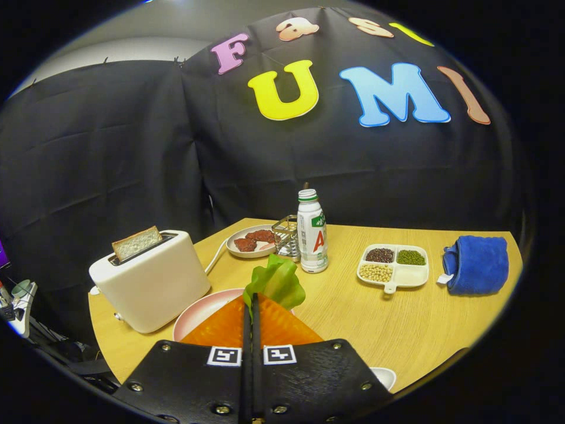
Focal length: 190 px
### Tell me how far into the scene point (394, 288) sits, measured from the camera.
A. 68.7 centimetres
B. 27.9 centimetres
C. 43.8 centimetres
B

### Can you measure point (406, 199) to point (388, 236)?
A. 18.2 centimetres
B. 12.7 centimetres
A

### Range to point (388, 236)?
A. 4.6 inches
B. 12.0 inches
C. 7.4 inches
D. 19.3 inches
D

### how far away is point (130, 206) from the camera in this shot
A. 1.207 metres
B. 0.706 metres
B

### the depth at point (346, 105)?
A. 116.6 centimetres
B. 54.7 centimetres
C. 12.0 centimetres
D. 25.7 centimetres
B

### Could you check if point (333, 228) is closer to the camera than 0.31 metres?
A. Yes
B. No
B

